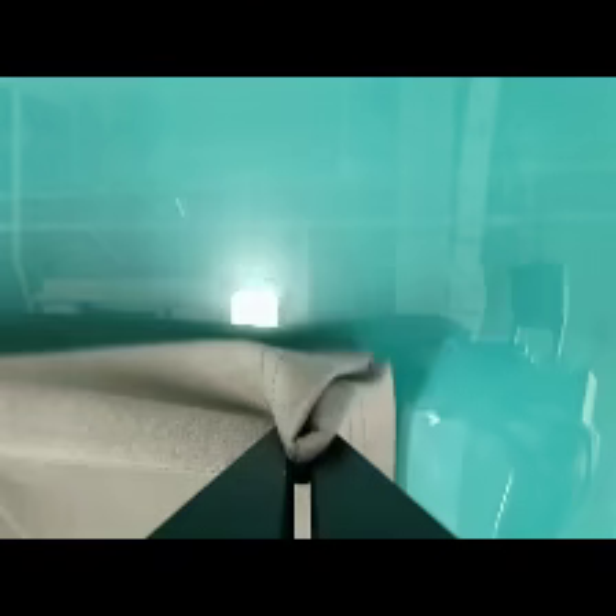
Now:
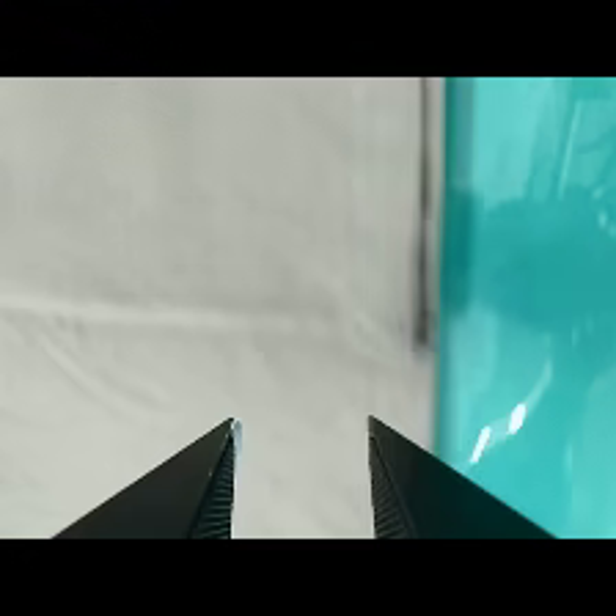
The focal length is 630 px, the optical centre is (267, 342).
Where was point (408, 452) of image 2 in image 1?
on the gripper
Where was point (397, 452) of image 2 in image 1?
on the gripper
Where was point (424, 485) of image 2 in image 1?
on the gripper
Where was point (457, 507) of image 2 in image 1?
on the gripper
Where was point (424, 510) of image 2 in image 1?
on the gripper
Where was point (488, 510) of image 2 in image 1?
on the gripper
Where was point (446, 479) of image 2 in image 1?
on the gripper
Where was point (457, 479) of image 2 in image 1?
on the gripper
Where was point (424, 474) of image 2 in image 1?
on the gripper
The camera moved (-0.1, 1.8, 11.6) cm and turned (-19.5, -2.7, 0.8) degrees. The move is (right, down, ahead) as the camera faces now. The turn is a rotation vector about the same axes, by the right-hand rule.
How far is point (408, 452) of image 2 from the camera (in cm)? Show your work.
Same point in image 1: it moves with the camera, so can't triangulate
Depth ≈ 14.6 cm
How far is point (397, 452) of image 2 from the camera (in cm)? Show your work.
Same point in image 1: it moves with the camera, so can't triangulate
Depth ≈ 14.7 cm
